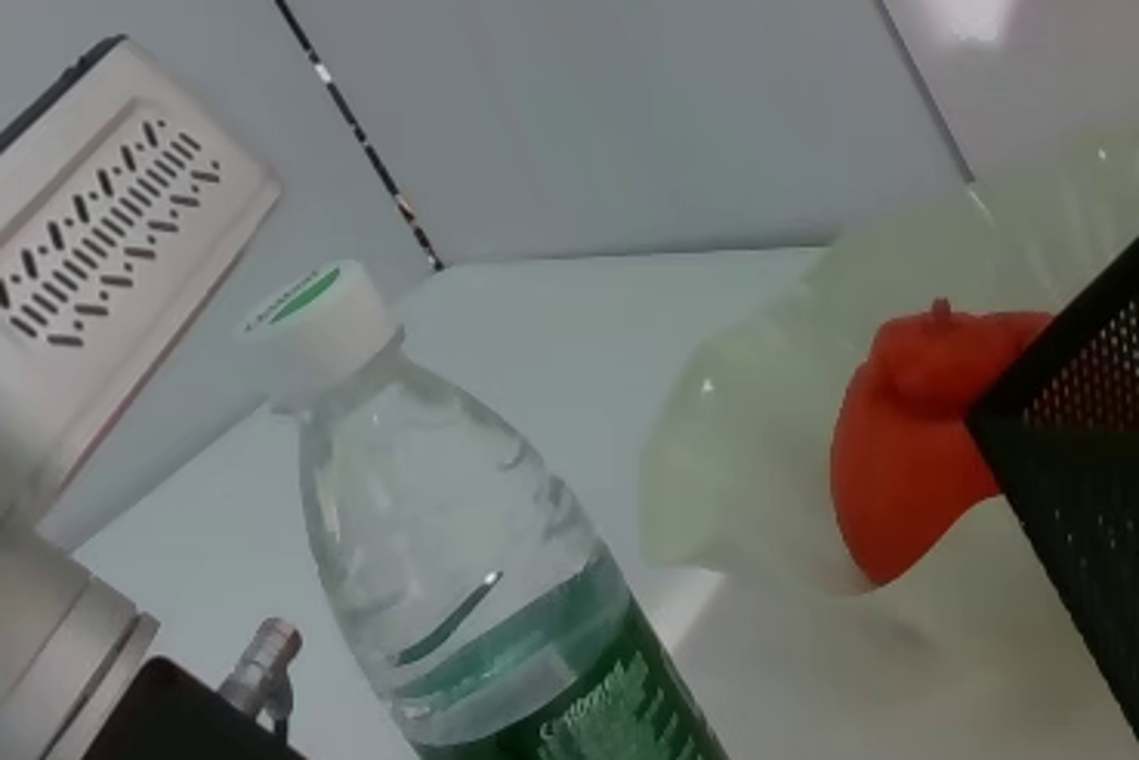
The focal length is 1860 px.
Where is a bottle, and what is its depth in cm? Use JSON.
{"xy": [498, 631], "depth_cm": 38.9}
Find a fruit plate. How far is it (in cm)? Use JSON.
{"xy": [739, 452], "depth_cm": 55.6}
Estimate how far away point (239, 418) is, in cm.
97.8
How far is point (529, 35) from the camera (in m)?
0.843
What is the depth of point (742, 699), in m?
0.506
